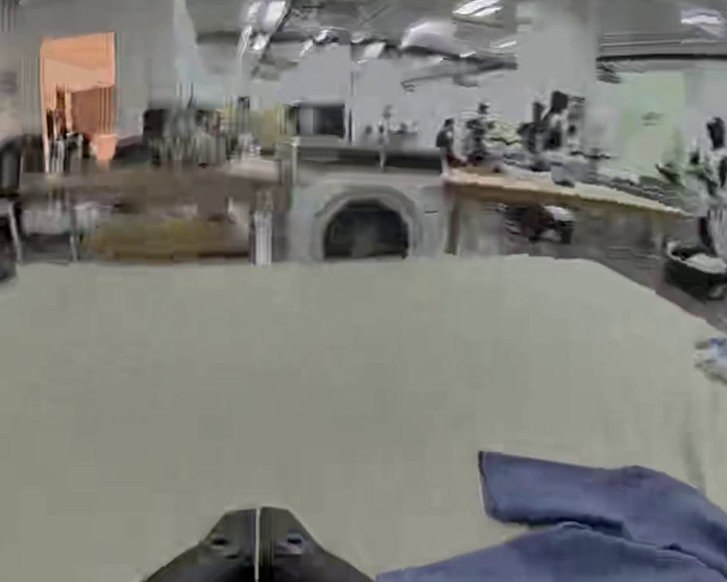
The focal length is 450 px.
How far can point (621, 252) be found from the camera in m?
4.655

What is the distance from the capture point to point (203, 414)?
488mm

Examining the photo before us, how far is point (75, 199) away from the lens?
1488mm

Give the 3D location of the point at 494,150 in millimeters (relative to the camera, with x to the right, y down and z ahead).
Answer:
(2092, -2149, 6760)

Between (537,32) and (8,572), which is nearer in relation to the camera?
(8,572)

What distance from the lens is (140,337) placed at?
2.096 ft

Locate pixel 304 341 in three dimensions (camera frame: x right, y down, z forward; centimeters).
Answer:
(-9.3, 8.0, 70.9)

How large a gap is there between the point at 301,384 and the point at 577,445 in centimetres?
37.4

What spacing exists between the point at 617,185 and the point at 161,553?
5.705m

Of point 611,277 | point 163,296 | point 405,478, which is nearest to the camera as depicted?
point 405,478

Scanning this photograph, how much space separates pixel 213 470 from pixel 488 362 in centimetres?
47.3

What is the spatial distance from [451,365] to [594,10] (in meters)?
7.881

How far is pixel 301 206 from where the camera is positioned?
1596 millimetres

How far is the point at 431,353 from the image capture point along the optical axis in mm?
726

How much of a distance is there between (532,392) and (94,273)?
2.990 ft

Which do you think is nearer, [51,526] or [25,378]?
[51,526]

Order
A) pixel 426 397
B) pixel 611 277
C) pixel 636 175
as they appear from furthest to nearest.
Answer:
pixel 636 175
pixel 611 277
pixel 426 397

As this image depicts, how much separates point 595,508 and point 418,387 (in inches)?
11.30

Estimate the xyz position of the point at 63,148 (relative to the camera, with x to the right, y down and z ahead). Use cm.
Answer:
(-228.4, -117.7, 289.2)

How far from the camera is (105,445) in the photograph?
399 mm

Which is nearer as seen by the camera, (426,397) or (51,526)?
(51,526)

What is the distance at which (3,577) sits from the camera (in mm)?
226

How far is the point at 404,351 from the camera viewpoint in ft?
2.359
